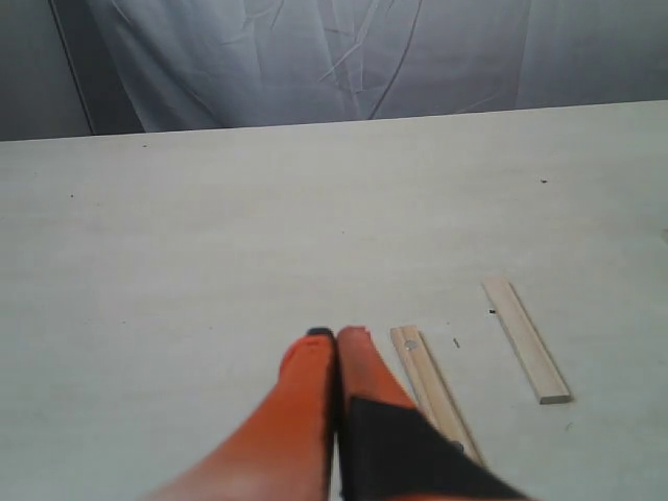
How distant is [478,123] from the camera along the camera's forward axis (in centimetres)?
65.1

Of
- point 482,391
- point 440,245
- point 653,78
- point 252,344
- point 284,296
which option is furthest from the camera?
point 653,78

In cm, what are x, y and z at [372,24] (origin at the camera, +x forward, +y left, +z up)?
(72.4, -5.6, 28.5)

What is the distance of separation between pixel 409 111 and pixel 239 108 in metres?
0.264

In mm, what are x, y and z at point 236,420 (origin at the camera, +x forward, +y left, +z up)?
(307, 57, -114)

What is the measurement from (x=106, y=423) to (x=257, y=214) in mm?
231

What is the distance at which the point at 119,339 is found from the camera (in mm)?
362

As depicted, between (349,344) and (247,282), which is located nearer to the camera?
(349,344)

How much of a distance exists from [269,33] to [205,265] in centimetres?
42.7

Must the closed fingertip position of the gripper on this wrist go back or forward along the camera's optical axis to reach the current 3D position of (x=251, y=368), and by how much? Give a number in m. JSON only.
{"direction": "forward", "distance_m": 0.219}

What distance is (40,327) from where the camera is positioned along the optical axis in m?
0.373

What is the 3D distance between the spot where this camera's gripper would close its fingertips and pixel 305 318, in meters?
0.257

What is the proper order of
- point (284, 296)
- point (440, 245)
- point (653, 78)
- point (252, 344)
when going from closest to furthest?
point (252, 344)
point (284, 296)
point (440, 245)
point (653, 78)

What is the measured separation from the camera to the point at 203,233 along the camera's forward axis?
465 mm

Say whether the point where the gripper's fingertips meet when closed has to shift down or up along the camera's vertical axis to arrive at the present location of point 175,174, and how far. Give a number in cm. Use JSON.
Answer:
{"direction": "up", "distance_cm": 8.9}

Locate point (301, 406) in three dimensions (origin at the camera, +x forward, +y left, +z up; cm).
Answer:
(8.2, 0.5, -2.8)

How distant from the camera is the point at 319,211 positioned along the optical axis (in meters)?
0.490

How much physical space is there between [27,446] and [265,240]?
0.742ft

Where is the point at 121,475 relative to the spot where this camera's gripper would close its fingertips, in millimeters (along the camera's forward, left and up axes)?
(162, 116, -102)

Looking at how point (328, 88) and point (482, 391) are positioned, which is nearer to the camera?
point (482, 391)

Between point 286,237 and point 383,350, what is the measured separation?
15.2cm

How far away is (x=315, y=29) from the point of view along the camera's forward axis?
724 millimetres

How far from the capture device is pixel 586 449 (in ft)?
0.942

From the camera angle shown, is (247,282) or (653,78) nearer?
(247,282)

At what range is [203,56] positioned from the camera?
74.8cm

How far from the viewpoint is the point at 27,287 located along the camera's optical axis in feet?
1.341

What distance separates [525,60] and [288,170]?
1.434ft
